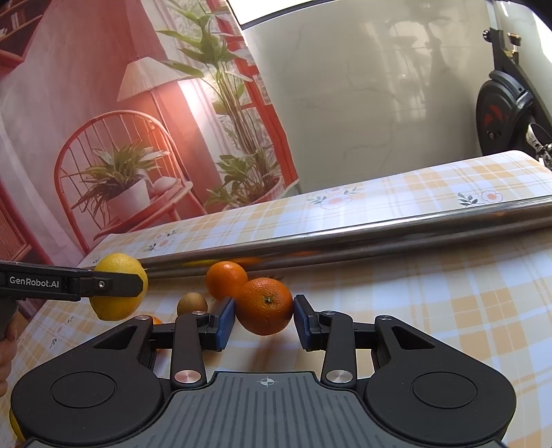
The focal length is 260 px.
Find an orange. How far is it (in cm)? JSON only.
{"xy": [265, 302], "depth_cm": 13.3}
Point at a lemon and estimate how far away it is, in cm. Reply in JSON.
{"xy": [110, 308], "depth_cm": 18.4}
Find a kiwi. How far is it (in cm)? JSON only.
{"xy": [190, 302], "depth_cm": 20.6}
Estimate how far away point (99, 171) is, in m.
0.625
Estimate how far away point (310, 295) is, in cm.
19.3
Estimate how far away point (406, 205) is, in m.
0.237
